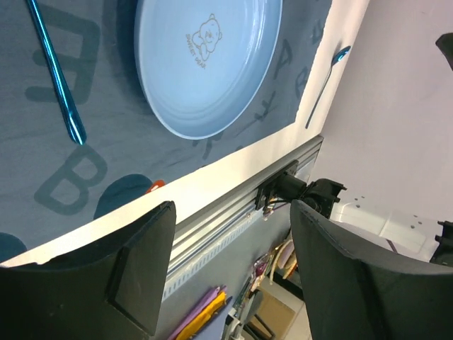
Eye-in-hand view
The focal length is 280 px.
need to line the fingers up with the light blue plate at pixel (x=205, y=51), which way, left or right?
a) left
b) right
a)
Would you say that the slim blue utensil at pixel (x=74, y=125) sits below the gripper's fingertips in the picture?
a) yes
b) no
b)
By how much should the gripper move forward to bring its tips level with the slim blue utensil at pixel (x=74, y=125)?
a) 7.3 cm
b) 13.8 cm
a)
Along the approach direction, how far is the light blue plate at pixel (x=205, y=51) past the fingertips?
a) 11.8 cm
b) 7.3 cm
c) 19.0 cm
c)
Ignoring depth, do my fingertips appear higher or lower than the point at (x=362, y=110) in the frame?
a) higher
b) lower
b)
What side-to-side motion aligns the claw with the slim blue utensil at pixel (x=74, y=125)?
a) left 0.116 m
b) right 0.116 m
a)
